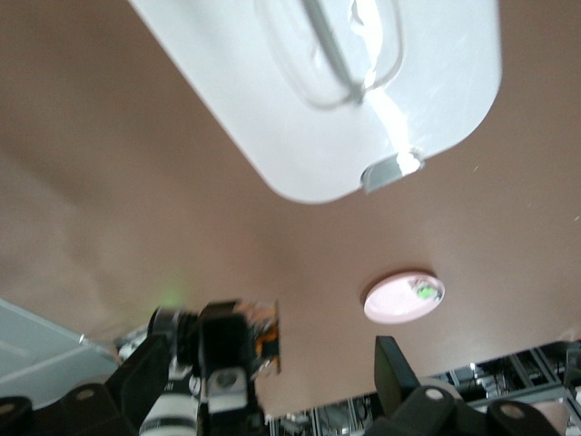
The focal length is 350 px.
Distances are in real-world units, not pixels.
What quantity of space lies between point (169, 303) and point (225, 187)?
0.339 meters

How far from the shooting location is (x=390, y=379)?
124mm

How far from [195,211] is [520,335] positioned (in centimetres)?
100.1

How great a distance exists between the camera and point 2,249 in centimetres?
59.1

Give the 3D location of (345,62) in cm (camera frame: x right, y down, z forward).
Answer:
(4.2, -12.9, 28.3)

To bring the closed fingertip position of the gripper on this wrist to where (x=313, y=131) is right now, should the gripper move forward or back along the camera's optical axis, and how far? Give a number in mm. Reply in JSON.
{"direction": "forward", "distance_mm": 159}

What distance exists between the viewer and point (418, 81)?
0.978 ft

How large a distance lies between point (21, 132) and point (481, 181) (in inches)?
27.03

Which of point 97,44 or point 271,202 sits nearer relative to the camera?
point 97,44

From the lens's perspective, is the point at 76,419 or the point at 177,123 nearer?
the point at 76,419

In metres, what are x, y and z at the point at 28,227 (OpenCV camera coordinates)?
(-0.428, 0.009, 0.564)

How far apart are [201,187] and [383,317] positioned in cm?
54.2

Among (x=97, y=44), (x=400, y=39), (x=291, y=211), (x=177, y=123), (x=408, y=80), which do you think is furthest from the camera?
(x=291, y=211)

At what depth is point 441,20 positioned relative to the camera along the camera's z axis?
26.6 centimetres

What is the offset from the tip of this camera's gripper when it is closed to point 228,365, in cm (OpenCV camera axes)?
(-3.4, 3.6, 7.6)

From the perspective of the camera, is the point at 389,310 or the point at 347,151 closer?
the point at 347,151

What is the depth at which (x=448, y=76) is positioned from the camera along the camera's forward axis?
29.7 cm

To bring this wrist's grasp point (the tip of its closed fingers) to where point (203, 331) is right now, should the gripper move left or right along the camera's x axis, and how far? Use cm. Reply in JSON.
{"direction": "left", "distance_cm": 5.0}

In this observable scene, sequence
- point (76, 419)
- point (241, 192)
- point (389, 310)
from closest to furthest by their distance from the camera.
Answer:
point (76, 419) → point (241, 192) → point (389, 310)

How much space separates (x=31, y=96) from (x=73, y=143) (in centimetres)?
6.9

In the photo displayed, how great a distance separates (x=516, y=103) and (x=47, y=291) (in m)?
0.869

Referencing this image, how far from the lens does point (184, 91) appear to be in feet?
1.436

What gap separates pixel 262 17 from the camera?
0.256 metres

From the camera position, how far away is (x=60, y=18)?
0.373 meters

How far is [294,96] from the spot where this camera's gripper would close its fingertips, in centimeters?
21.7

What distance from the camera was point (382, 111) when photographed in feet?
1.032

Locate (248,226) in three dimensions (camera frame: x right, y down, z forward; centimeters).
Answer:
(-7.8, 0.8, 61.0)
